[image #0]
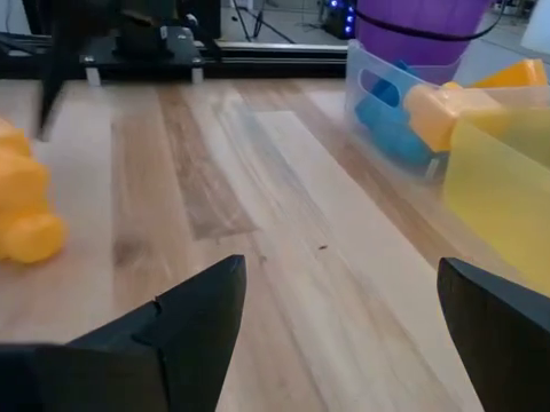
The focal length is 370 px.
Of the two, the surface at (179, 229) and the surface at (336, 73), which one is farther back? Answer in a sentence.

Of the surface at (179, 229) and the surface at (336, 73), the one sitting further away is the surface at (336, 73).

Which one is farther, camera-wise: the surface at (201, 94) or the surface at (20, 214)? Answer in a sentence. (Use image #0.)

Depth comparison of the surface at (201, 94) and the surface at (20, 214): the farther is the surface at (201, 94).

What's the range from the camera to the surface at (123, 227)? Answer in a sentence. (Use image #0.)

Measured from the camera, the surface at (123, 227) is 23.1 cm away.

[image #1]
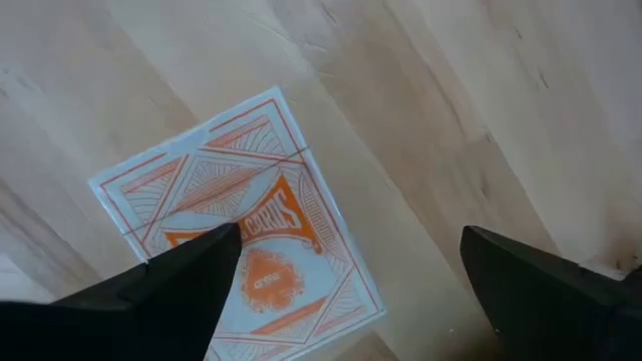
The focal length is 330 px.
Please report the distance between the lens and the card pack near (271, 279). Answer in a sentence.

The card pack near (271, 279) has a depth from the camera of 12.8 cm.

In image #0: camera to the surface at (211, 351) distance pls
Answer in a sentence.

The z-distance from the camera to the surface at (211, 351) is 8.1 cm.

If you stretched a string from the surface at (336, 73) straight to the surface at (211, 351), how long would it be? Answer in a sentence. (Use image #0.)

The surface at (211, 351) lies at a distance from the surface at (336, 73) of about 49.4 cm.

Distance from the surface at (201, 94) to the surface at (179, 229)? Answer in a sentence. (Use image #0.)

The estimated distance from the surface at (201, 94) to the surface at (179, 229) is 23.1 cm.

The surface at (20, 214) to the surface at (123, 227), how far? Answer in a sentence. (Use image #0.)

The distance from the surface at (20, 214) to the surface at (123, 227) is 5.6 cm.

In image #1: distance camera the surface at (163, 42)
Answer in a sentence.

From the look of it, the surface at (163, 42) is 10.5 cm from the camera.

